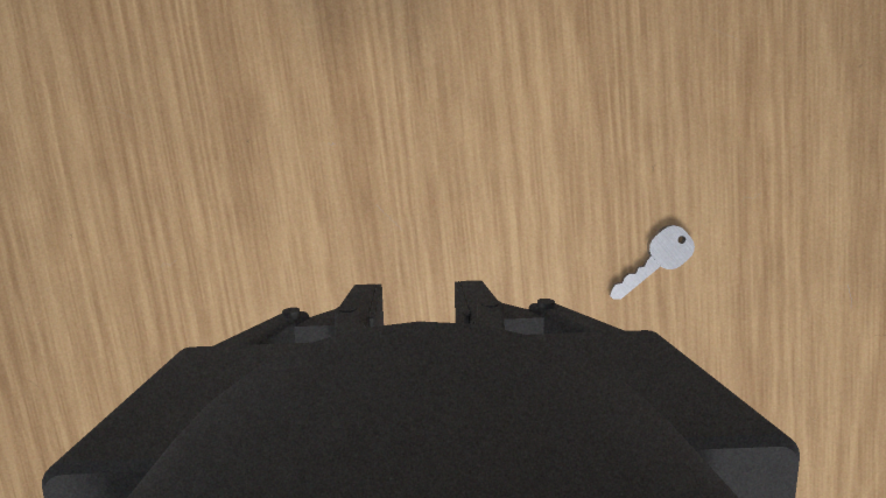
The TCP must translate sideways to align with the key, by 12.1 centimetres to the right.
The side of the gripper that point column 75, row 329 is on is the left.
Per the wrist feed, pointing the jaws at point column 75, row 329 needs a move down.
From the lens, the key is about 24.7 centimetres away.
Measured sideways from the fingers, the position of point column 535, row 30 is 5.7 centimetres to the right.
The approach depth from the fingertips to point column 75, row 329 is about 9.3 centimetres.
